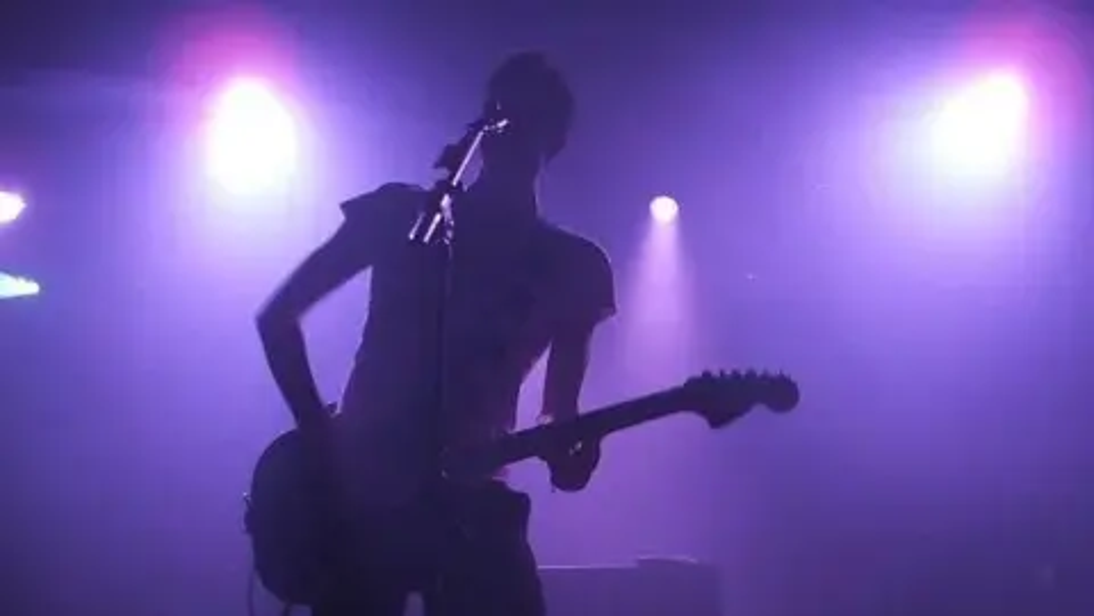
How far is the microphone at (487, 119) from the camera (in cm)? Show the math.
Opposite edges: (470, 124), (508, 124)
True span across the view ≈ 7.0 cm
Apparent span = 508 - 470 = 38 px
Focal length ≈ 1240 px
Depth = focal length × true span / apparent span = 1240 × 7.0 / 38 = 228.4 cm
